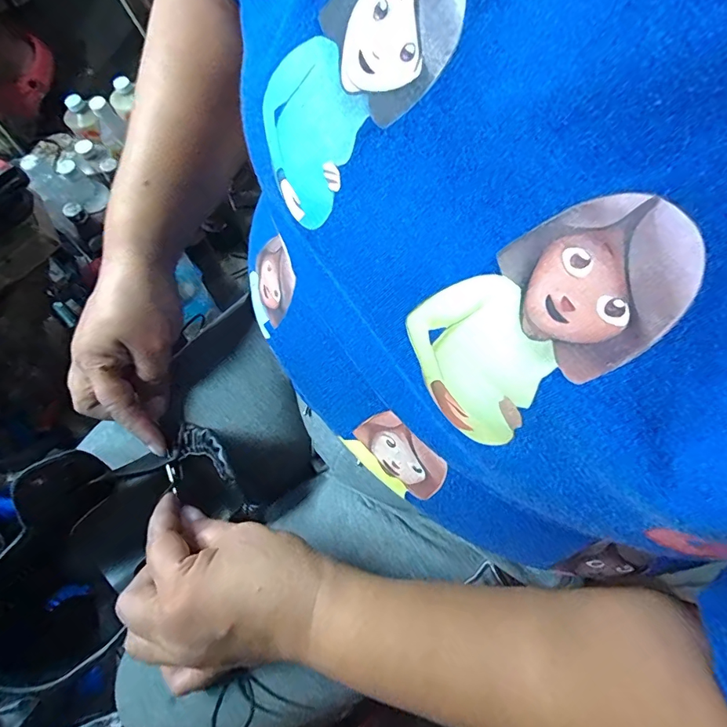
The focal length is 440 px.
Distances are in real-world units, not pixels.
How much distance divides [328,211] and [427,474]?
123 millimetres

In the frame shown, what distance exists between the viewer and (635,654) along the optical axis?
187 mm

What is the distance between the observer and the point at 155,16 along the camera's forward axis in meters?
0.26

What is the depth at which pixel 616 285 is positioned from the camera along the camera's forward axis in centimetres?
11.2

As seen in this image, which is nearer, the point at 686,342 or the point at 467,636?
the point at 686,342

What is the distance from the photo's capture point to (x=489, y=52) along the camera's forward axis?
121mm

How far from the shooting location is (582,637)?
196mm

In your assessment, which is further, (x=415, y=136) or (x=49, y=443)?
(x=49, y=443)

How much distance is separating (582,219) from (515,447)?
6.9 centimetres

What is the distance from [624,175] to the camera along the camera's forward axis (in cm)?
11.1

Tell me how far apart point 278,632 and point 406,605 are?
65 millimetres

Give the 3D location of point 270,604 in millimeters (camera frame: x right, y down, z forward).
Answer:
(-47, 120, 216)

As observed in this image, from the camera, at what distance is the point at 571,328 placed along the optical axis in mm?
115

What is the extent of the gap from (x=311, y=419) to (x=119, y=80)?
88.3 centimetres

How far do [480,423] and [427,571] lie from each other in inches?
6.67

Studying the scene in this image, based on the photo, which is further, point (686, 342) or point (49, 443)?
point (49, 443)

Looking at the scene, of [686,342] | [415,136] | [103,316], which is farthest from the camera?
[103,316]

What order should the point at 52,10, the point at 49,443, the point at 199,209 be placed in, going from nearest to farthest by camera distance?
the point at 199,209
the point at 49,443
the point at 52,10

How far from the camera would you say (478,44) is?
12.2 centimetres

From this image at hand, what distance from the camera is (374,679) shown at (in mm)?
205

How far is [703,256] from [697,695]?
17.3cm

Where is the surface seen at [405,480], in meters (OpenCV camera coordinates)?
(0.020, 0.056, 0.210)

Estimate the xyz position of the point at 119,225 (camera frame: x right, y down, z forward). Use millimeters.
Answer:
(-154, -87, 270)
